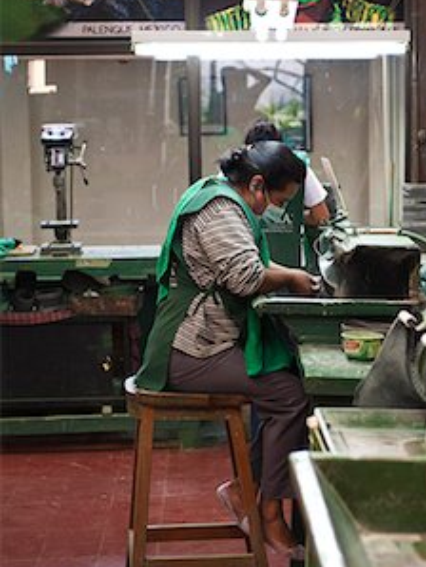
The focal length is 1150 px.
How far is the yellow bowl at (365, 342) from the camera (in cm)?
315.6
